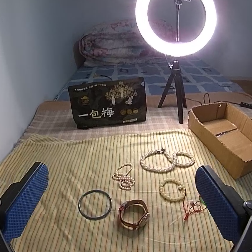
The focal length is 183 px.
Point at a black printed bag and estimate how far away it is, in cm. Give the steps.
Position in the image: (109, 106)
Edge pixels: (70, 108), (145, 98)
Span in pixels = √((145 − 70)² + (108 − 98)²) = 76 px
Actual span ≈ 23.7 cm
Distance from the camera = focal length × actual span ÷ span in pixels = 183 × 23.7 ÷ 76 = 57.1 cm
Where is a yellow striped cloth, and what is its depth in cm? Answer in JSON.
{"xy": [90, 246], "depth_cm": 25.7}
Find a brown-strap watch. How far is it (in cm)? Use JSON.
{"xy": [134, 214], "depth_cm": 31.5}
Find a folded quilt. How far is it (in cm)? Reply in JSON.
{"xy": [114, 45], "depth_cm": 123.6}
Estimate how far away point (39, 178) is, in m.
0.094
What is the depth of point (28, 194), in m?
0.080
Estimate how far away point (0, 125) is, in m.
0.457
